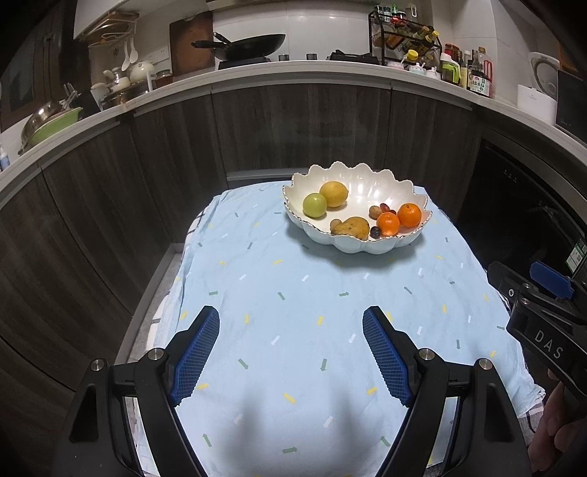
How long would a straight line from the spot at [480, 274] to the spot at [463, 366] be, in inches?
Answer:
14.4 inches.
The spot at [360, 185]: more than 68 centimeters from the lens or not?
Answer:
No.
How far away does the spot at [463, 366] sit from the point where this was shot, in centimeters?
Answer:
6.2 centimeters.
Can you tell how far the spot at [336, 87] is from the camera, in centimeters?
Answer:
56.2 centimeters.
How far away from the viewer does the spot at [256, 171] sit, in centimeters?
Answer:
78.1 centimeters.
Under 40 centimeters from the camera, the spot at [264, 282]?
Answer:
Yes.
